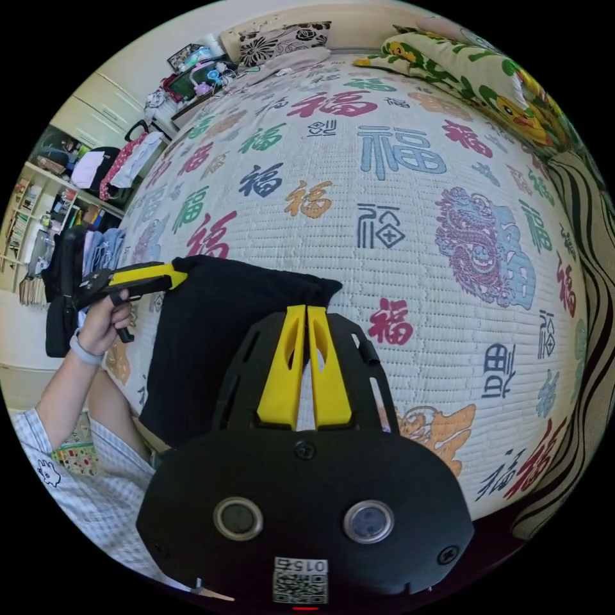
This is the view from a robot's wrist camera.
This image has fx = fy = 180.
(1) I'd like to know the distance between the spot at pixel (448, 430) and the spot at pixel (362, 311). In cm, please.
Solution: About 17.1 cm
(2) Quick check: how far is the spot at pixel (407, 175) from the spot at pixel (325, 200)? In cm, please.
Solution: About 12.4 cm
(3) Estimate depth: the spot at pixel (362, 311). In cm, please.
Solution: About 17.8 cm
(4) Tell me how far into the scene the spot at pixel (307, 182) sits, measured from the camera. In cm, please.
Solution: About 21.2 cm
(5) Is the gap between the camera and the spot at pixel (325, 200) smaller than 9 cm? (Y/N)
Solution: N
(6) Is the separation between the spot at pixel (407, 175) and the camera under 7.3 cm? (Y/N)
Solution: N
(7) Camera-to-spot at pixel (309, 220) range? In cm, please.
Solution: About 20.4 cm
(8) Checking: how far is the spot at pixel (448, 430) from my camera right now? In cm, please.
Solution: About 13.6 cm
